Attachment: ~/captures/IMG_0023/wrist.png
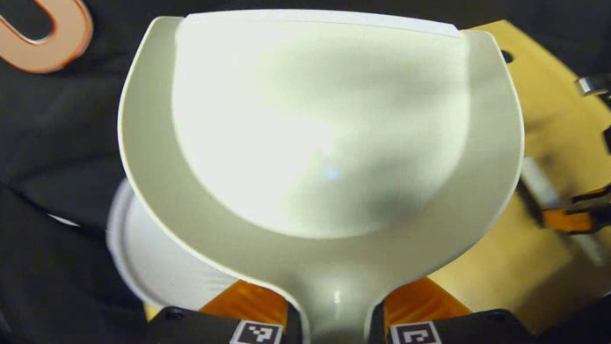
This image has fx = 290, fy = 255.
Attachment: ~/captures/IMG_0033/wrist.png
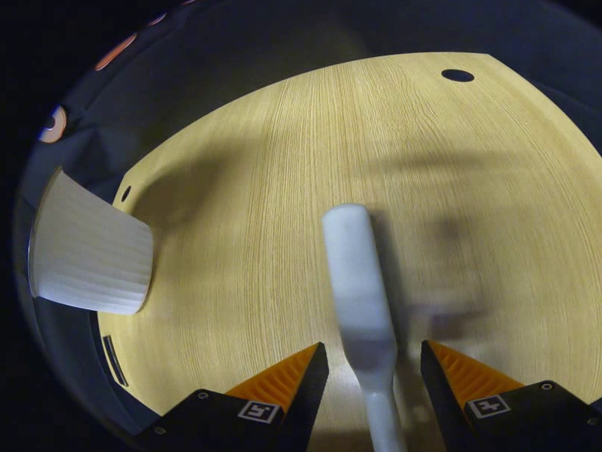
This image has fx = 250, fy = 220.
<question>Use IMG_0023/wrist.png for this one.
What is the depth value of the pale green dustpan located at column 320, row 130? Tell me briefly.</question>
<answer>The depth is 15.3 centimeters.</answer>
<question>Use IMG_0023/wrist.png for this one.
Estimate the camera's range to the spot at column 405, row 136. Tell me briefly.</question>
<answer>About 15.0 centimeters.</answer>
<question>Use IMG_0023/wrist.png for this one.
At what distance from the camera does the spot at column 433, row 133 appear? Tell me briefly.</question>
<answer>Roughly 14.8 centimeters from the viewpoint.</answer>
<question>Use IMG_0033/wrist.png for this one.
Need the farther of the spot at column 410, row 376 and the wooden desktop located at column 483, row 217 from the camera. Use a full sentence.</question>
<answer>That would be the wooden desktop located at column 483, row 217.</answer>
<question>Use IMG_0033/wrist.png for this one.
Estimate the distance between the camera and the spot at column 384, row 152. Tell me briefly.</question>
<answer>Around 23.4 centimeters.</answer>
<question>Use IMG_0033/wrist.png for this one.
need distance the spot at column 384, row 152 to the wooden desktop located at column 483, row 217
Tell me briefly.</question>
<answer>About 12.9 centimeters.</answer>
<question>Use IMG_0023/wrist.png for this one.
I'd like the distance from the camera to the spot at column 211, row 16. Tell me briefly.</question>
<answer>The depth is 13.8 centimeters.</answer>
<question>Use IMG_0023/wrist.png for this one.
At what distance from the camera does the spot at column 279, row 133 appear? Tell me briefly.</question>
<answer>I'd say 15.2 centimeters.</answer>
